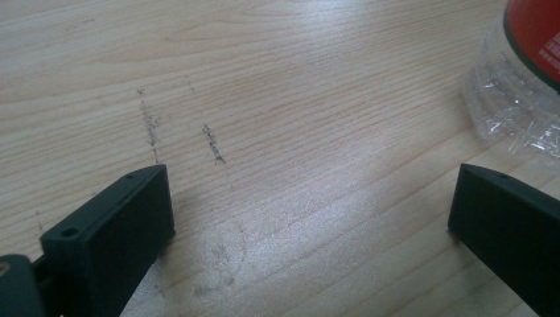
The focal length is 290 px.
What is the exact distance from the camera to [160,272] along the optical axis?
0.08 metres

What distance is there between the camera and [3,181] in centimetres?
10.6

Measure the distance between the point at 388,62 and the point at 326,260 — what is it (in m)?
0.09

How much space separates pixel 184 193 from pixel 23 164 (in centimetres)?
6.4

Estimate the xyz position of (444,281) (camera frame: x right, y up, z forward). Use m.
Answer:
(0.054, -0.040, 0.093)

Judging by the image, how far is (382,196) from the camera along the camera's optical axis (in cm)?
10.3

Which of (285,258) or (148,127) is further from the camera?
(148,127)

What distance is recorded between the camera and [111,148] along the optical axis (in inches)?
4.42

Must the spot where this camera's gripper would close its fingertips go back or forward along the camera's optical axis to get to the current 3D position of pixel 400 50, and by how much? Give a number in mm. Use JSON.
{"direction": "forward", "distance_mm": 21}

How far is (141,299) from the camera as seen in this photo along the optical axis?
0.266ft

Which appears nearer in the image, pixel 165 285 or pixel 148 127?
pixel 165 285

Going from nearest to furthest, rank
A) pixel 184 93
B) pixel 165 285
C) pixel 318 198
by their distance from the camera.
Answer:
pixel 165 285 < pixel 318 198 < pixel 184 93

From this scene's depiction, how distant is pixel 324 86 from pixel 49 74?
12.3 centimetres

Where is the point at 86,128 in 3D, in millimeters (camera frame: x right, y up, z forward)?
(-79, 12, 116)

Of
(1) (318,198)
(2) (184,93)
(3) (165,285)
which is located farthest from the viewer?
(2) (184,93)

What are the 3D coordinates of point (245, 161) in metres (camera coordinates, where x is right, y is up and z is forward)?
(-0.014, -0.001, 0.111)

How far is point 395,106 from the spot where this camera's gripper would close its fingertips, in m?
0.05

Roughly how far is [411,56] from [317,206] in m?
0.09

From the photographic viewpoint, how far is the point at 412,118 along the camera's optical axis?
0.12 meters

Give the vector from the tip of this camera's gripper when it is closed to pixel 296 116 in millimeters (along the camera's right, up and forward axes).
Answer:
(-3, 25, 5)

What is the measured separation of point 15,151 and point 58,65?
4.4 centimetres

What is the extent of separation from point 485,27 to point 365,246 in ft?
0.42

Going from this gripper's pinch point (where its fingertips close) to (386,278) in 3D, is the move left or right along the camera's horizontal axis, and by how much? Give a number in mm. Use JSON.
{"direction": "right", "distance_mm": 25}

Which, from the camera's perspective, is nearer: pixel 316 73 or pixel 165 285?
pixel 165 285

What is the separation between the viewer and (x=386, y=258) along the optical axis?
0.10 m

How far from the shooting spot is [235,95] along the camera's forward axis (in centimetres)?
12.3

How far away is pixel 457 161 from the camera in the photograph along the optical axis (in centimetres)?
11.1
